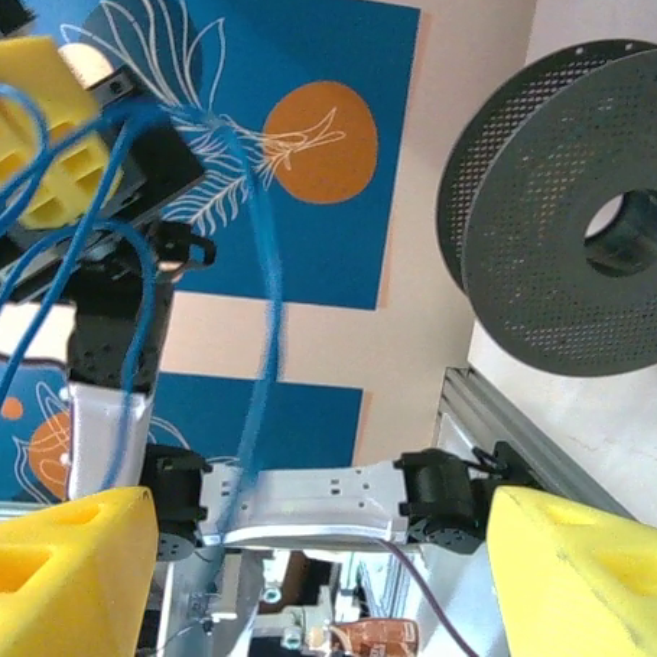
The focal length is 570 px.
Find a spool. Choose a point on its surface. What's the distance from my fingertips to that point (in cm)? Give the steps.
Where the fingertips would meet: pixel (322, 513), depth ≈ 9.4 cm
Spool: pixel (637, 256), depth ≈ 34.3 cm
Forward = object depth − fingertip depth = 34.3 − 9.4 = 24.9 cm
Right of the fingertips ≈ 19.5 cm
Down from the fingertips ≈ -6.7 cm
Total distance = √(forward² + right² + down²) = √(24.9² + 19.5² + (-6.7)²) = 32.3 cm
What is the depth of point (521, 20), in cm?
75.8
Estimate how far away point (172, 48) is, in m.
0.73
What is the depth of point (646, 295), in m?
0.34
